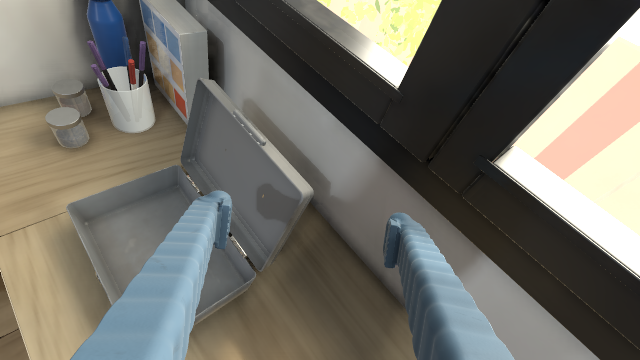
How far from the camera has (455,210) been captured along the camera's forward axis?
35.6 cm

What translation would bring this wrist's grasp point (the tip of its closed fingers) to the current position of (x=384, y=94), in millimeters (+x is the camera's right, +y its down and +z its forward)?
(82, -140, 46)

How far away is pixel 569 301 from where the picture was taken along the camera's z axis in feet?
0.985

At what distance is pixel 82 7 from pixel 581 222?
0.811m

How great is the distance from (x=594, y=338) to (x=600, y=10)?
28.9 cm

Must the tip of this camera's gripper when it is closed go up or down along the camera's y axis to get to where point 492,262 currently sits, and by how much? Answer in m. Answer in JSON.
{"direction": "down", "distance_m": 0.053}

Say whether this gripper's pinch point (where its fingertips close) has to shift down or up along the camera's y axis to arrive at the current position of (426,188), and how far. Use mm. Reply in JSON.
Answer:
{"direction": "up", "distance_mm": 35}

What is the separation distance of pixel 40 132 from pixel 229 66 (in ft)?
1.219

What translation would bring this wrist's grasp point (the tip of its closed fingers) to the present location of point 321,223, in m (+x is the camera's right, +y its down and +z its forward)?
(0.014, 0.039, 0.302)

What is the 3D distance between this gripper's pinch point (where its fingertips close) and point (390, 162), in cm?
15.8

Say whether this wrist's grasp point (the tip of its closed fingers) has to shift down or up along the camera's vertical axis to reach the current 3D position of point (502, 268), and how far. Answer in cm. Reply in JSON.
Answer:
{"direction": "down", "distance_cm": 5.2}

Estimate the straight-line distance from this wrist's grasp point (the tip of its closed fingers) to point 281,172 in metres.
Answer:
0.133

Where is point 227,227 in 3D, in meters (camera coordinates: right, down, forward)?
(-0.077, 0.040, 0.260)

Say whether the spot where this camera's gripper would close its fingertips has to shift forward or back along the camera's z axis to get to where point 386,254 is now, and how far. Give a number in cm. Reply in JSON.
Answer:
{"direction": "back", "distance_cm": 3.1}

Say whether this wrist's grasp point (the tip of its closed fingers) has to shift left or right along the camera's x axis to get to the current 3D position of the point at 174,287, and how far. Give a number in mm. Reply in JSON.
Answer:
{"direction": "left", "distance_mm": 41}

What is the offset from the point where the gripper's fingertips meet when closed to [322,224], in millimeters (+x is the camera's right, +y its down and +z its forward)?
(16, 41, 301)

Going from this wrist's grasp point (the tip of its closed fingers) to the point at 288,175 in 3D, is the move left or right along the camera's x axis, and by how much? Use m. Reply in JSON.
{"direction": "left", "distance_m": 0.027}

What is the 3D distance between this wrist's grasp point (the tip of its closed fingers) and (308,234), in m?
0.286

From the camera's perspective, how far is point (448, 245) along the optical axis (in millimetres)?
409

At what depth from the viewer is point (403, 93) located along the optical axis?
327mm
